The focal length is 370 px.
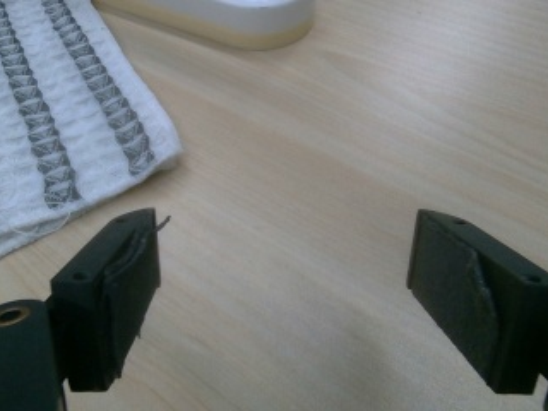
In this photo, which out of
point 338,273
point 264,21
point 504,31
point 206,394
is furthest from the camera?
point 504,31

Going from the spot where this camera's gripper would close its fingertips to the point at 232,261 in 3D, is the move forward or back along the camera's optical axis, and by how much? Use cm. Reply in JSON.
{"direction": "forward", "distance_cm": 2.6}

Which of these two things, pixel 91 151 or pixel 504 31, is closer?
pixel 91 151

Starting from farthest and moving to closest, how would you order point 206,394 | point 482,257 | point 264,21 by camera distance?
point 264,21 > point 206,394 > point 482,257

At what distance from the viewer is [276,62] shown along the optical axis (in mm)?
199

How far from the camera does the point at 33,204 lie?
0.150m

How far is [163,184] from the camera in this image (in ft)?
0.516

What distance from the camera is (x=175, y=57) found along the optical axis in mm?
202

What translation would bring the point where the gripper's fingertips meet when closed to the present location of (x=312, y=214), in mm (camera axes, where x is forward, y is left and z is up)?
(37, -14, 3)

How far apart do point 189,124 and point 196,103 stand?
1.4 centimetres

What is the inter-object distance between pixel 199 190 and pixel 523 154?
13.9 centimetres

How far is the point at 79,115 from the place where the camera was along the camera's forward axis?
0.179 meters

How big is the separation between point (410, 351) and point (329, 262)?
1.52 inches

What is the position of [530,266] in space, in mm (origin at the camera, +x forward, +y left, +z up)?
(70, -46, -11)

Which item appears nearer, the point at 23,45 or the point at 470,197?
the point at 470,197

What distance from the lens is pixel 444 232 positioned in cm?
8.5

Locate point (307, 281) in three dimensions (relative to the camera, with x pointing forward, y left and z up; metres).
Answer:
(0.135, -0.012, -0.027)

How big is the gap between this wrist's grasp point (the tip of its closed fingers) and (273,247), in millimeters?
30

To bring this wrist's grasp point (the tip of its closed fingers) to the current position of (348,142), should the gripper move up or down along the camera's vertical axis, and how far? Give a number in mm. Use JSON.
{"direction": "up", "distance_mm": 34}

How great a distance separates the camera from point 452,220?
0.294 ft

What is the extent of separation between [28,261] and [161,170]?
63 mm

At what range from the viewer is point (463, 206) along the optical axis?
0.498 feet

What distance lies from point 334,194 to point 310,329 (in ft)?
0.183

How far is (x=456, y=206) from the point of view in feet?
0.498

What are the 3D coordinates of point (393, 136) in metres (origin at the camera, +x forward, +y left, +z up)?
(0.171, -0.053, 0.031)

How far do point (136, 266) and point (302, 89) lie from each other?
0.455 feet
